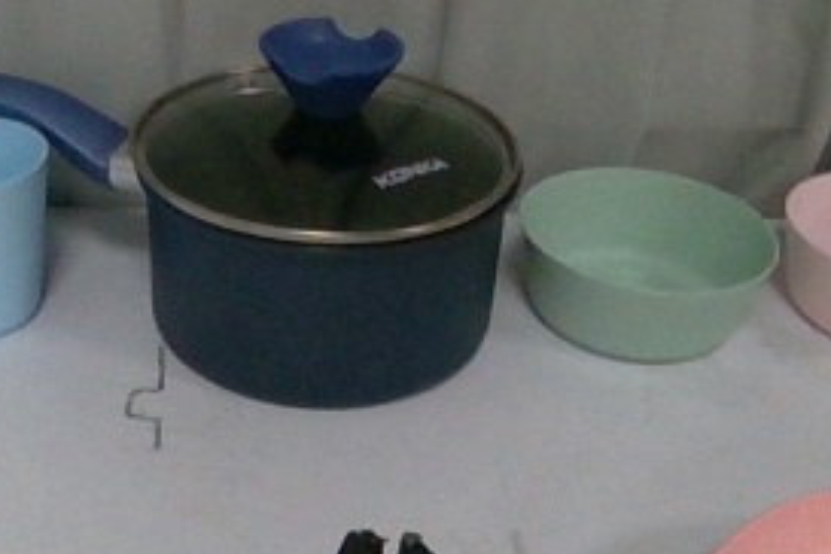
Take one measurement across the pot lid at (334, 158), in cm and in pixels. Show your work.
True size ≈ 16.6 cm
Endpoints: (131, 146), (517, 170)
Size in the image = √((517 - 131)² + (170 - 146)²) = 387 px
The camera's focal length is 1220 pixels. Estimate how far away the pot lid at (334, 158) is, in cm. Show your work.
Depth = focal length × true size / size in the image = 1220 × 16.6 / 387 = 52.3 cm
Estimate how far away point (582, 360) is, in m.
0.567
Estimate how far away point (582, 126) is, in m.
0.617
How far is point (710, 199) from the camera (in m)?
0.610
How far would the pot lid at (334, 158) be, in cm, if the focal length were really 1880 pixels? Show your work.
Depth = focal length × true size / size in the image = 1880 × 16.6 / 387 = 80.6 cm
